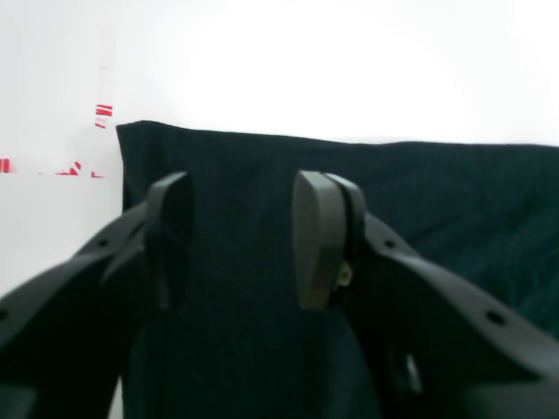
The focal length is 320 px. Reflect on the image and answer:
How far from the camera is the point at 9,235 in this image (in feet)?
0.524

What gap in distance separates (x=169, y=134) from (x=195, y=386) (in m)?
0.142

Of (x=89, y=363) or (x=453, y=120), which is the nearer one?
(x=89, y=363)

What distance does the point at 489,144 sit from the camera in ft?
0.725

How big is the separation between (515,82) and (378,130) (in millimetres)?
108

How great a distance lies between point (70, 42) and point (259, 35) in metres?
0.115

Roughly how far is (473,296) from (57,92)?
21.8cm

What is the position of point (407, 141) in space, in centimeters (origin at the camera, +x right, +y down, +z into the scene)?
(8.1, -4.4, 21.0)

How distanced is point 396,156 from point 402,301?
0.150 meters

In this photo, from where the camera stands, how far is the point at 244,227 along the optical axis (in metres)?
0.183

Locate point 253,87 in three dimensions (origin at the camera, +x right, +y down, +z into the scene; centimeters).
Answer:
(-1.6, -7.5, 19.6)

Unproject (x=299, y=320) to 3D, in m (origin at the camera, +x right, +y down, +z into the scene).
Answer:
(0.011, 0.064, 0.182)

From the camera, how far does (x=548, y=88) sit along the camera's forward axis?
0.234m

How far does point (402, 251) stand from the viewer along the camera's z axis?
8.3 centimetres

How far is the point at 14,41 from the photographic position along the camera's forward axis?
6.84 inches

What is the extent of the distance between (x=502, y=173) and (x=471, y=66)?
0.075 m

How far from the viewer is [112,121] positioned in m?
0.178

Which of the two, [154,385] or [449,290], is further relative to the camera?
[154,385]

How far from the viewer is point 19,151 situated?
16.6 centimetres

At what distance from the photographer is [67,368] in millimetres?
60

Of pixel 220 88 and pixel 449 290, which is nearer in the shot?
pixel 449 290
